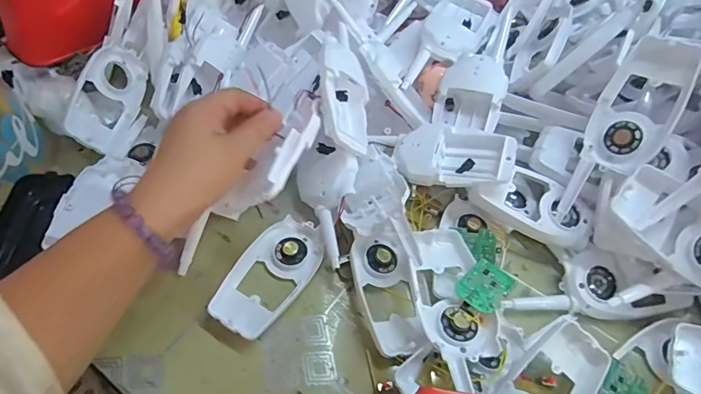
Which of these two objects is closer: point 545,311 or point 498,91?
point 545,311

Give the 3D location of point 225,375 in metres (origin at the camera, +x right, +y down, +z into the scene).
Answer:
(-0.096, 0.138, 0.355)

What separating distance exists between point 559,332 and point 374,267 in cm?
14.9

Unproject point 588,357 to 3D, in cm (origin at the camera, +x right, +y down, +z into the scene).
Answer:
(17.8, 12.0, 34.5)

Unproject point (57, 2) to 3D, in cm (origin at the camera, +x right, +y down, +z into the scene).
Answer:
(-30.0, -19.9, 47.1)

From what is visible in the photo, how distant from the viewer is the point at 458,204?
0.438 meters

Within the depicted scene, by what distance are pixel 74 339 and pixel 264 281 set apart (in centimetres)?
14.5

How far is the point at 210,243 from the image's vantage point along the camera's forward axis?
16.36 inches

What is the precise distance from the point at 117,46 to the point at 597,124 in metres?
0.461

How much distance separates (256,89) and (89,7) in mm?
223

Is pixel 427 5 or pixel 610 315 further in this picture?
pixel 427 5

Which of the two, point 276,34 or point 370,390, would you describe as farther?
point 276,34

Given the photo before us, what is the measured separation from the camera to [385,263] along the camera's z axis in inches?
15.61

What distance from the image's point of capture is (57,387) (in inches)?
11.39

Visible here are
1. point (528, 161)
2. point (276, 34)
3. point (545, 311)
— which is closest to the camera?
point (545, 311)

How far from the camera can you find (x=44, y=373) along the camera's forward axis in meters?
0.273

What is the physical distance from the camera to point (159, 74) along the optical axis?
1.521ft

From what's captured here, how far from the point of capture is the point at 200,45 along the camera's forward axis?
0.456 m

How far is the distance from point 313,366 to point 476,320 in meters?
0.131

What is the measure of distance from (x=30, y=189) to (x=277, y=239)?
23.6cm

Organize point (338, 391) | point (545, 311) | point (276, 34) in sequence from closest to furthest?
point (338, 391) → point (545, 311) → point (276, 34)

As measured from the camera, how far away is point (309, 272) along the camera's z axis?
40.1cm

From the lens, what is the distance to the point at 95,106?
0.457 metres
